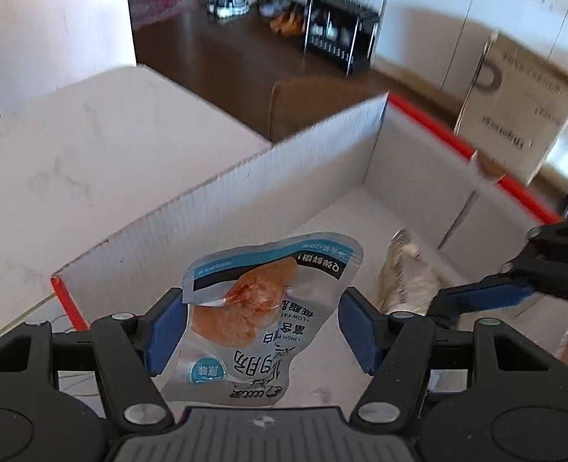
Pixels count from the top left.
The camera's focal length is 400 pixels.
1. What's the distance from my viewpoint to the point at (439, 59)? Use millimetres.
The camera is 1652 mm from the point at (439, 59).
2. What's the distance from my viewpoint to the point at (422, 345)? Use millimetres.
The camera is 88 mm from the point at (422, 345).
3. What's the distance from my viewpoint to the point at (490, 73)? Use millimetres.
The camera is 1360 mm from the point at (490, 73).
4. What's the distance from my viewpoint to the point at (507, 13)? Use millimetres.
The camera is 1278 mm from the point at (507, 13).
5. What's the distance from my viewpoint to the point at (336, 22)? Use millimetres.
The camera is 1829 mm from the point at (336, 22).
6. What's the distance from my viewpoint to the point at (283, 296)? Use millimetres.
The camera is 151 mm from the point at (283, 296).
